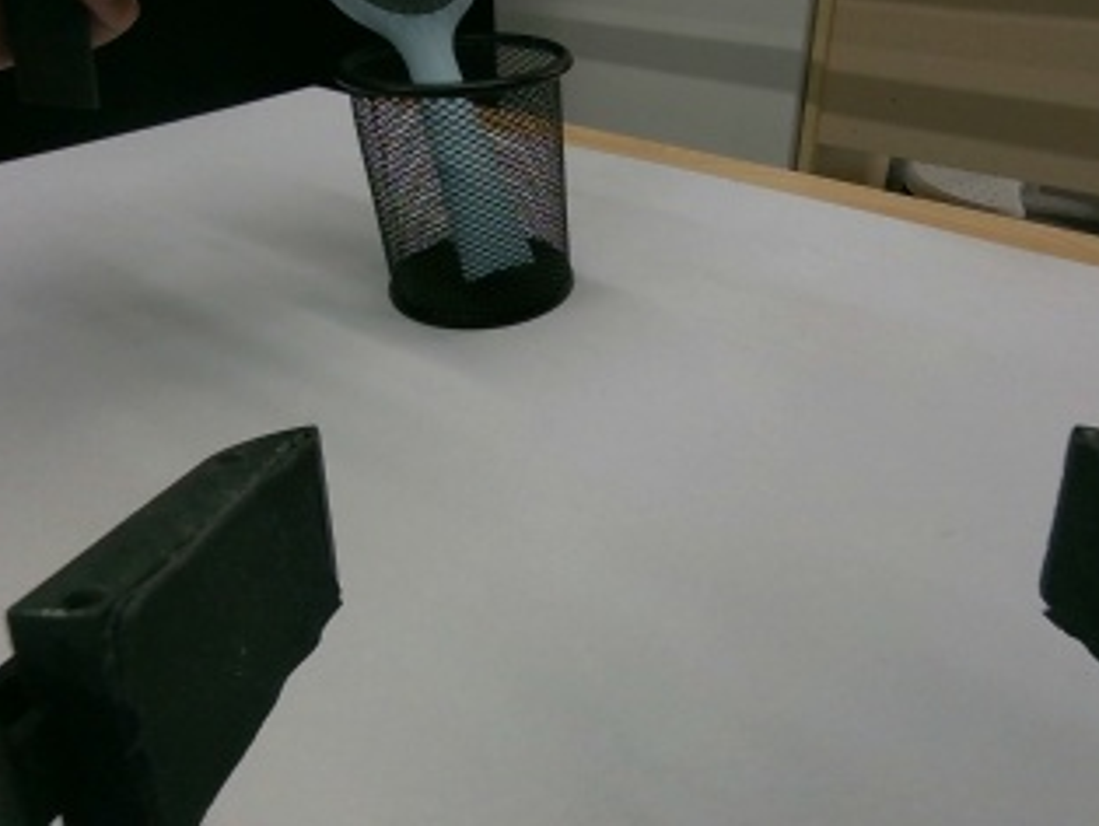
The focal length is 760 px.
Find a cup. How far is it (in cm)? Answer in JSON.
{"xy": [463, 180], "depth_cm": 28.4}
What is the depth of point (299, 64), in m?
0.98
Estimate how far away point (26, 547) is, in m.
0.22
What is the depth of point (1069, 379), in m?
0.29
